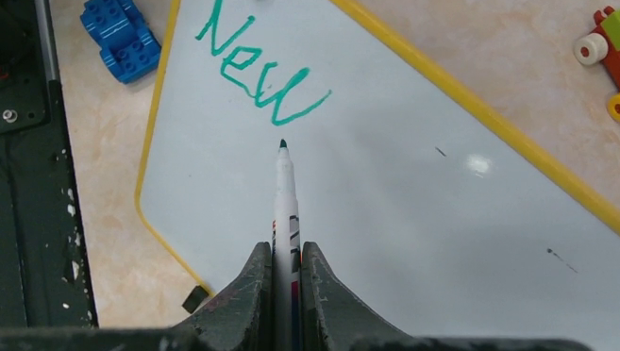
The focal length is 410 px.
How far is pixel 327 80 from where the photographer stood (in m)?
0.21

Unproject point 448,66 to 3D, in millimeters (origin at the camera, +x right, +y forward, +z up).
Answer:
(141, 424, 111)

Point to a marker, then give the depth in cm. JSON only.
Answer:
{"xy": [284, 189], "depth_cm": 15.8}

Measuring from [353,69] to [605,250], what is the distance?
0.431ft

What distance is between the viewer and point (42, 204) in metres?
0.41

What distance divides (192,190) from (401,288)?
17.2 centimetres

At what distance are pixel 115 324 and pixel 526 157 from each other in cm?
38.6

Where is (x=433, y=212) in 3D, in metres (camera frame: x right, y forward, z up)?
(0.061, 0.202, -0.019)

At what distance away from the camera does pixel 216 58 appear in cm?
24.4

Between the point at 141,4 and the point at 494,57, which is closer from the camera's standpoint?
the point at 494,57

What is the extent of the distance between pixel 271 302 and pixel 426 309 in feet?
0.55

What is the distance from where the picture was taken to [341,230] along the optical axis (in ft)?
0.80

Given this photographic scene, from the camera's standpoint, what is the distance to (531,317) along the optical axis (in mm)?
193

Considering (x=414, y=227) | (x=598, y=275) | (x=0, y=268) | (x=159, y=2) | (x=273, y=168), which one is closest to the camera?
(x=598, y=275)

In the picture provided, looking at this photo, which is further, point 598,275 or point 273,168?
point 273,168

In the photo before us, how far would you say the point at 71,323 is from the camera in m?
0.39

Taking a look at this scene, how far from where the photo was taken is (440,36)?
431 millimetres

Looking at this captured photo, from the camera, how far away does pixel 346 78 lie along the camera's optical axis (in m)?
0.20
